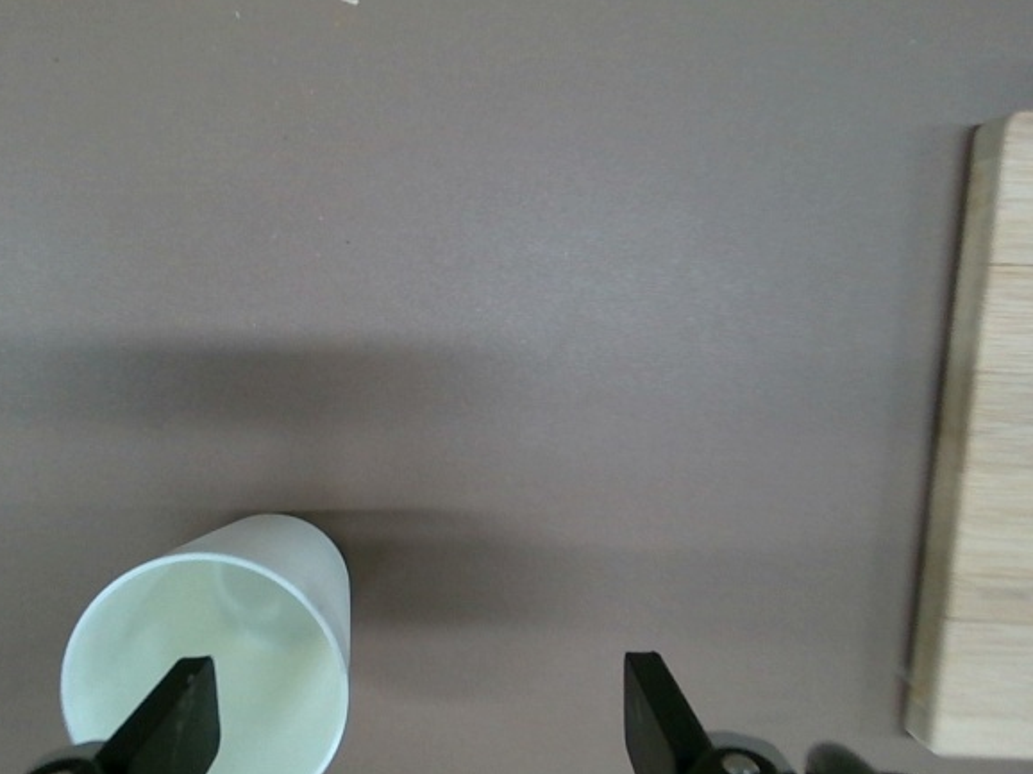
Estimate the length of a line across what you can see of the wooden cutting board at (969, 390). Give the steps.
Physical size ≈ 21.4 cm
Endpoints: (969, 185), (969, 755)
Size in pixels = 755 - 185 = 570 px
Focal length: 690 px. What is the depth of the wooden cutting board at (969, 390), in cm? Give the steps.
Distance from the camera = focal length × physical size / size in pixels = 690 × 21.4 / 570 = 25.9 cm
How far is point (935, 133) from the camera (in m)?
0.249
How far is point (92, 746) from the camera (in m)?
0.126
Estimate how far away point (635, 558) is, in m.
0.263
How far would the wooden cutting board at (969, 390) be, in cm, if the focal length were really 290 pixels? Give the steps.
Distance from the camera = focal length × physical size / size in pixels = 290 × 21.4 / 570 = 10.9 cm
